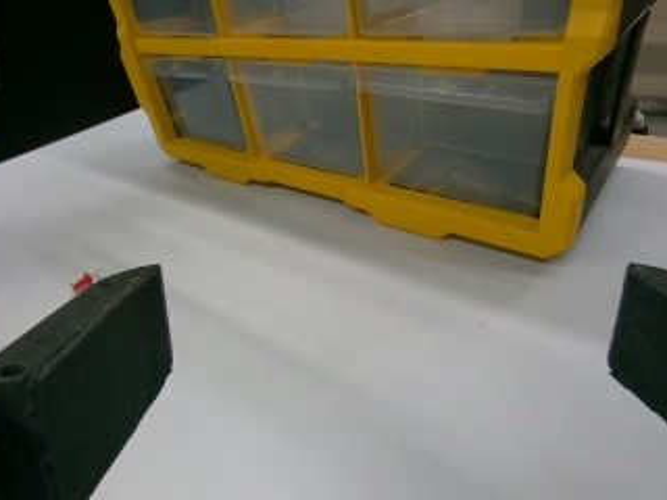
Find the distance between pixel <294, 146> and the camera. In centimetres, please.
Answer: Estimated at 35.5 centimeters.
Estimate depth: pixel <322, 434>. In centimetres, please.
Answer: I'd estimate 19.1 centimeters.
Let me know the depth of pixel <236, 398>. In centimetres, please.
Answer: Roughly 21.4 centimeters from the viewpoint.
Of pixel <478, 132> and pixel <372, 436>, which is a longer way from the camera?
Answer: Pixel <478, 132> sits farther back.
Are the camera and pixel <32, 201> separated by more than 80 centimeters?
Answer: no
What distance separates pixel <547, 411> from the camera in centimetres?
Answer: Looks like 18.3 centimeters.
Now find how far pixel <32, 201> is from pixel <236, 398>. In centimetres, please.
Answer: I'd say 35.5 centimeters.
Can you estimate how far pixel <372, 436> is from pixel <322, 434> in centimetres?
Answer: It comes to 2.1 centimeters.
